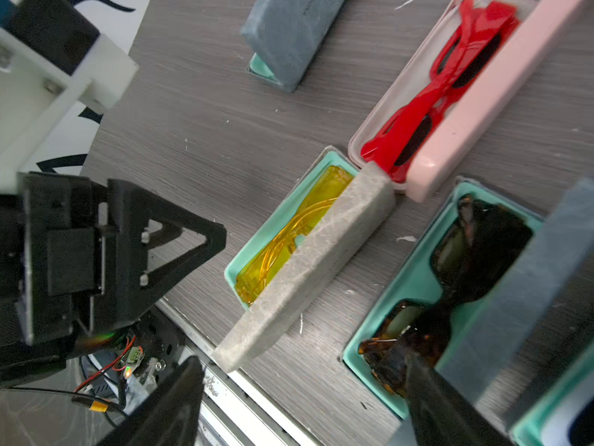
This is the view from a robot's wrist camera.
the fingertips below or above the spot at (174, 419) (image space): above
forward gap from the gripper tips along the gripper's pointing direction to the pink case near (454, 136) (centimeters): 7.1
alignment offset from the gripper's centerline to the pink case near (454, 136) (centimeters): right 7.3 / up 6.8
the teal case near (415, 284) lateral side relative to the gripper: right
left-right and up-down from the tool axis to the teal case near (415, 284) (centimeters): right 8.0 / down 3.8
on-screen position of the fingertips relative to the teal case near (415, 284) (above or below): below
